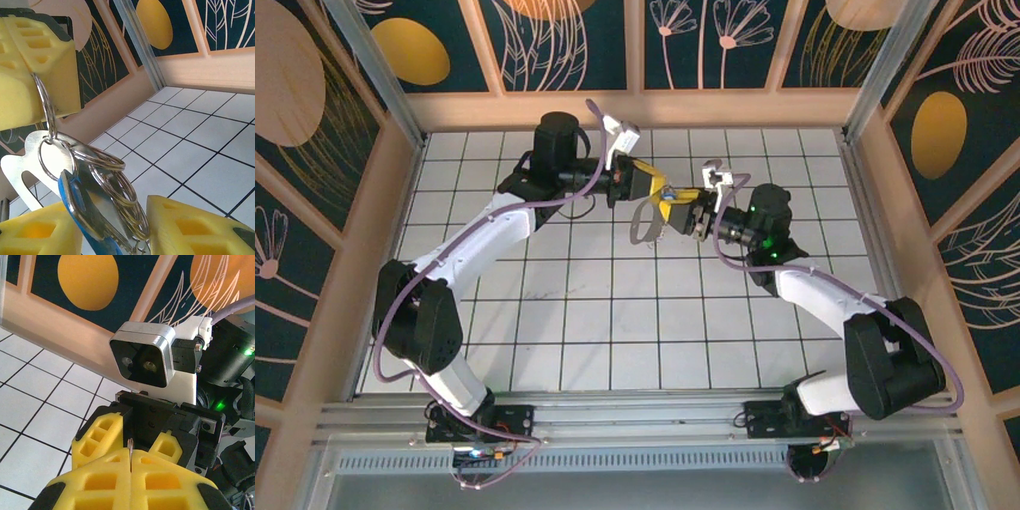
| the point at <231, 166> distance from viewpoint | 398 mm |
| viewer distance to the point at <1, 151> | 659 mm |
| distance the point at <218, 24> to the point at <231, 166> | 347 mm |
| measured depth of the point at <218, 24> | 525 mm |
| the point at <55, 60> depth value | 78 mm |
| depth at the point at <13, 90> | 67 mm |
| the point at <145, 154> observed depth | 544 mm |
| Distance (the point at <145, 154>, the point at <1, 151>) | 476 mm |
